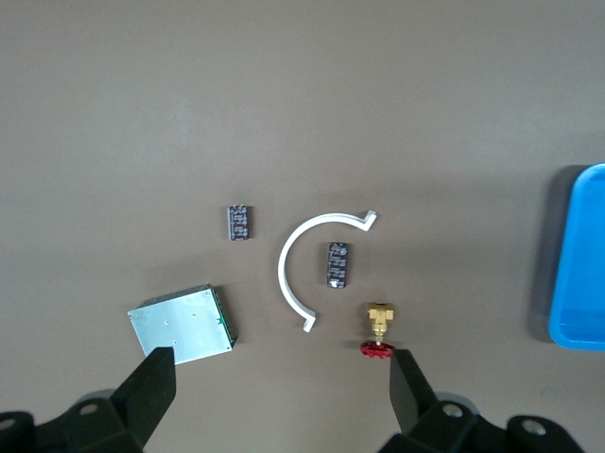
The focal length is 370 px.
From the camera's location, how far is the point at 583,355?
552 millimetres

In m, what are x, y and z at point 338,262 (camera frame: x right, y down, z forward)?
(0.046, 0.045, 0.511)

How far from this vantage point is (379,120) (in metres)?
0.50

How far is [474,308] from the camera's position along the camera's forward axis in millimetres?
544

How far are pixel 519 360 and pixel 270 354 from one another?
1.255 ft

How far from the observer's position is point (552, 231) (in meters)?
0.52

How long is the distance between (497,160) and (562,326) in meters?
0.26

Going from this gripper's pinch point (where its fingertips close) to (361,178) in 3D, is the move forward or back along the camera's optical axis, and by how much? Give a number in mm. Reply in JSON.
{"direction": "forward", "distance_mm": 352}

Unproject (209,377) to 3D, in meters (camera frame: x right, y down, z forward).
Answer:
(-0.153, 0.235, 0.581)

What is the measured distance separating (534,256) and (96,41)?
68.4cm

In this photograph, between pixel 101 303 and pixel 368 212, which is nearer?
pixel 368 212

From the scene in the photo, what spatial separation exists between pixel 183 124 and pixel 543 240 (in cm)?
53.7

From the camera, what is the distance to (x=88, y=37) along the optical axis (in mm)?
494

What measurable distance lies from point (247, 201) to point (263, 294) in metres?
0.14

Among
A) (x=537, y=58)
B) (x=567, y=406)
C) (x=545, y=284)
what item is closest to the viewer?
(x=537, y=58)

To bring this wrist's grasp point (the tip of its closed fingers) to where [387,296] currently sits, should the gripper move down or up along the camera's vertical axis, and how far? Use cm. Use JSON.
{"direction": "down", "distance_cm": 3.7}

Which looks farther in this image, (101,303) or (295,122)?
(101,303)

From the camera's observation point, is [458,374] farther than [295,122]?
Yes

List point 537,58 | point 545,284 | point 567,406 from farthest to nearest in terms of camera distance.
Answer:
point 567,406 → point 545,284 → point 537,58

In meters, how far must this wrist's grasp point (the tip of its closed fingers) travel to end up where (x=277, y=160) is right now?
0.39

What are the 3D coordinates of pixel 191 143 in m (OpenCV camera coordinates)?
(-0.161, -0.123, 0.516)

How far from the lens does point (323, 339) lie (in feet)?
1.84

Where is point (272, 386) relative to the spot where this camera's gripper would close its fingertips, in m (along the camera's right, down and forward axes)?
(-0.042, 0.186, 0.415)

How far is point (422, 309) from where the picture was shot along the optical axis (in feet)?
1.79

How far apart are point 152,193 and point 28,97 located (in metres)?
0.21

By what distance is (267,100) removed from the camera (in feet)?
1.65

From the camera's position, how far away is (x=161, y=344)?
532 mm
